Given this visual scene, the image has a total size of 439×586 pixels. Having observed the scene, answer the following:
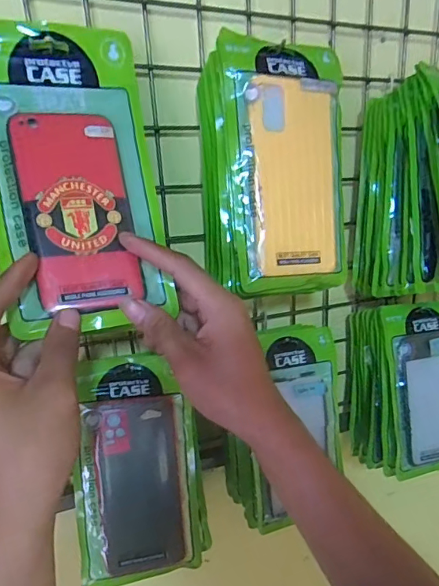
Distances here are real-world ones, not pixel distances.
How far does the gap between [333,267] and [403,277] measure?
0.399ft

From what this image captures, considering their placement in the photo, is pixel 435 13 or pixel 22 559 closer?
pixel 22 559

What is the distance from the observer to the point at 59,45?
1.216 feet

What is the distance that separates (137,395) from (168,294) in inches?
5.02

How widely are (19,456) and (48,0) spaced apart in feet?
1.262

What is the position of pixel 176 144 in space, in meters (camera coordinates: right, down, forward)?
(-0.041, -0.143, 0.507)

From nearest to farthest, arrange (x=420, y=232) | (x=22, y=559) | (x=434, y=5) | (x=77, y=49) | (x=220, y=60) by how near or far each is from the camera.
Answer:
(x=22, y=559) < (x=77, y=49) < (x=220, y=60) < (x=420, y=232) < (x=434, y=5)

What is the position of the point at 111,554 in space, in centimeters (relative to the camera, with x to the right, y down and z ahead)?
(-10.1, 24.4, 40.6)

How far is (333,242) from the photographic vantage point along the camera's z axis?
17.32 inches

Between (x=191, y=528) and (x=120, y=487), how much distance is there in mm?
82

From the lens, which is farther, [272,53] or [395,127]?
[395,127]

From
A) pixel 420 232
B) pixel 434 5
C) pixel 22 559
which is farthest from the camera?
pixel 434 5

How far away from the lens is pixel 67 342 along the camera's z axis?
308 millimetres

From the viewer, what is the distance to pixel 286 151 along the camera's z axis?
1.395ft

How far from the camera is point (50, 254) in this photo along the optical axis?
1.114ft

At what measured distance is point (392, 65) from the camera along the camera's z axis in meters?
0.592

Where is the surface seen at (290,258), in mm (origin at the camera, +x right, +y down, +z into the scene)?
(65, -27, 423)

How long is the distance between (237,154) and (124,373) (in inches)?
8.62

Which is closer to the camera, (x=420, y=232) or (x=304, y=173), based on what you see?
(x=304, y=173)

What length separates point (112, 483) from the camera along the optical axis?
415mm

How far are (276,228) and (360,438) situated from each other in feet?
1.157

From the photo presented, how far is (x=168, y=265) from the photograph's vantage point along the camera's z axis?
0.329 metres

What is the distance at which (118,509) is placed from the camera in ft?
1.356
